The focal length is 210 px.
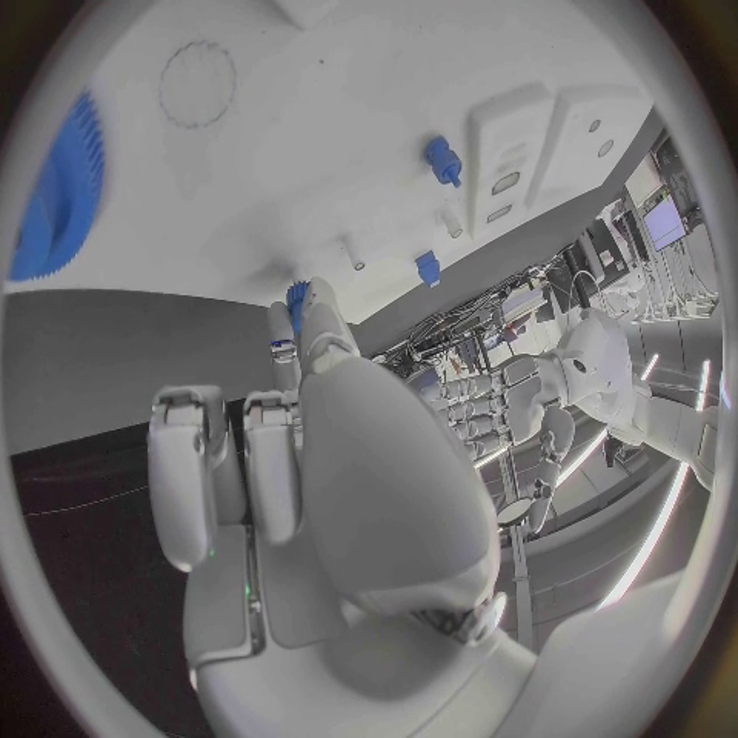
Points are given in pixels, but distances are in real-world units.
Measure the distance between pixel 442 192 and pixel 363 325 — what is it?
214mm

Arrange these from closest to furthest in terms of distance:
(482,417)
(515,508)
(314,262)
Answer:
1. (314,262)
2. (482,417)
3. (515,508)

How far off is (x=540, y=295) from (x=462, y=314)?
451mm

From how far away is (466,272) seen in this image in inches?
11.49

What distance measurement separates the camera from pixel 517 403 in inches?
8.18

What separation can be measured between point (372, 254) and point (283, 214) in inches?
3.16

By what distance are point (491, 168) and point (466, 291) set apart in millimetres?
345

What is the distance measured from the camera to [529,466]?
3210 mm

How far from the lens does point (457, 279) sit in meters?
0.302

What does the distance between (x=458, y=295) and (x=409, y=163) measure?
1.245ft

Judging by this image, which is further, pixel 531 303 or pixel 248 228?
pixel 531 303

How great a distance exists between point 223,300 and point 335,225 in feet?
0.267

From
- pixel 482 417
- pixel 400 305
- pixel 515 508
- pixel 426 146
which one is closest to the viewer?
pixel 426 146

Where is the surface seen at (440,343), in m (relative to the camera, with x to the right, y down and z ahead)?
(0.248, -0.065, 0.632)

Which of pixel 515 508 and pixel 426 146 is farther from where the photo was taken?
pixel 515 508

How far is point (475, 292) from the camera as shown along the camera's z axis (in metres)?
0.453

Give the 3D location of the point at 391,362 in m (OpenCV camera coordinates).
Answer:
(0.106, -0.021, 0.764)

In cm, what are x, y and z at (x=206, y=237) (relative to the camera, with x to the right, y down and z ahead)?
(-7.0, -4.8, 7.1)

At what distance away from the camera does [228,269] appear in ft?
0.311

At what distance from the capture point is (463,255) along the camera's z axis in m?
0.214

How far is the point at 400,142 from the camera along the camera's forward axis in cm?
7.1

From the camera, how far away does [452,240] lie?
17.4 centimetres

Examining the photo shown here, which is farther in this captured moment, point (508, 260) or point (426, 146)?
point (508, 260)
